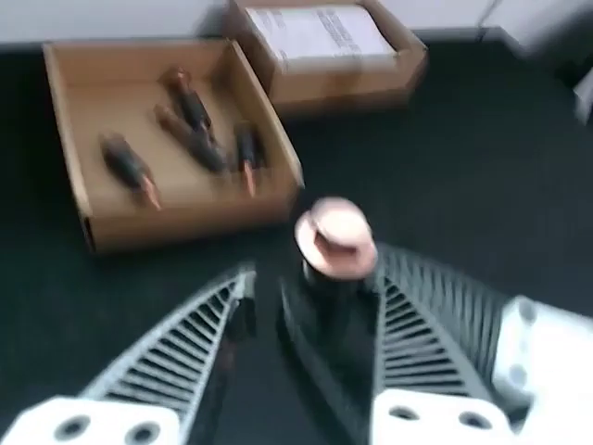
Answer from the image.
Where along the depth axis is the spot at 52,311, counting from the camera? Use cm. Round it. The camera is 24 cm from the spot at 52,311.
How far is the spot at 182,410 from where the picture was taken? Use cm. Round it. Roughly 8 cm.
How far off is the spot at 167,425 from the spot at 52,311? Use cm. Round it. The distance is about 20 cm.
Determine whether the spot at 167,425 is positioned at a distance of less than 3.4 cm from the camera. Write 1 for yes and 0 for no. 0
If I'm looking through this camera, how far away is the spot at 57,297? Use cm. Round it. Roughly 25 cm.
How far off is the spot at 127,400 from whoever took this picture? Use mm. 81 mm or so.
